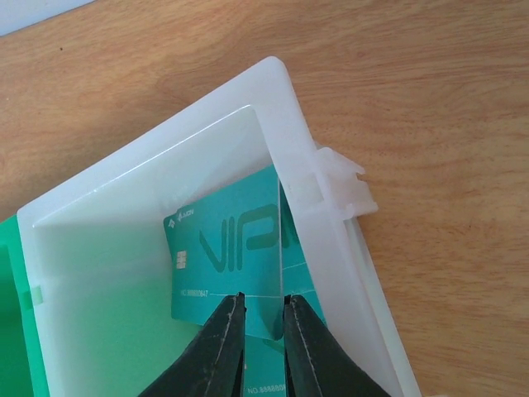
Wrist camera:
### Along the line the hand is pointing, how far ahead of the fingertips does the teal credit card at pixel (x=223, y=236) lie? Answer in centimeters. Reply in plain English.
About 4.5 centimeters, forward only.

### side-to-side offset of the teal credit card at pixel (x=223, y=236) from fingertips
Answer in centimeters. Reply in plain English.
About 1.7 centimeters to the left, I think.

